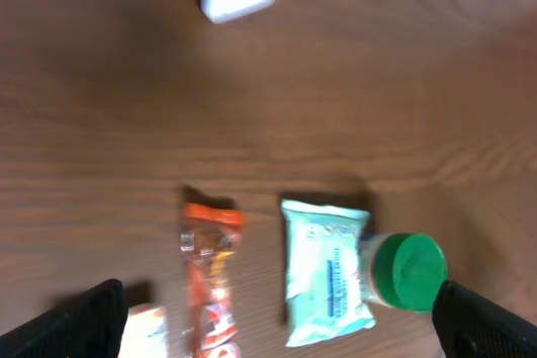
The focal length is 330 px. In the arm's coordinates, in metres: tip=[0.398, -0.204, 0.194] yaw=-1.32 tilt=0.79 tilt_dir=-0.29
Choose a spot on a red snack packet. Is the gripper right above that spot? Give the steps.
Red snack packet: at (210, 236)
Going straight down, the gripper lands at: (165, 265)
Error right in the image ≈ 0.029 m
Error up in the image ≈ 0.024 m
Image right, in the arm's axes = (cos(yaw), sin(yaw)) = (cos(-1.32), sin(-1.32)) = (0.248, -0.969)
Image up, in the arm's axes = (-sin(yaw), cos(yaw)) = (0.969, 0.248)
Move = error right × image right + error up × image up = 0.029 × (0.248, -0.969) + 0.024 × (0.969, 0.248) = (0.030, -0.022) m
Target = tip + move = (0.398, -0.204) + (0.030, -0.022) = (0.428, -0.226) m
Length of the move = √(0.030² + (-0.022)²) = 0.037 m
Lined up (within 0.02 m)? 0.037 ≥ 0.02, so no
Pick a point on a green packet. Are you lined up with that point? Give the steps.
Green packet: at (330, 314)
Going straight down, the gripper lands at: (165, 265)
Error right in the image ≈ 0.141 m
Error up in the image ≈ -0.043 m
Image right, in the arm's axes = (cos(yaw), sin(yaw)) = (cos(-1.32), sin(-1.32)) = (0.248, -0.969)
Image up, in the arm's axes = (-sin(yaw), cos(yaw)) = (0.969, 0.248)
Move = error right × image right + error up × image up = 0.141 × (0.248, -0.969) + (-0.043) × (0.969, 0.248) = (-0.007, -0.147) m
Target = tip + move = (0.398, -0.204) + (-0.007, -0.147) = (0.391, -0.351) m
Length of the move = √((-0.007)² + (-0.147)²) = 0.147 m
Lined up (within 0.02 m)? 0.147 ≥ 0.02, so no
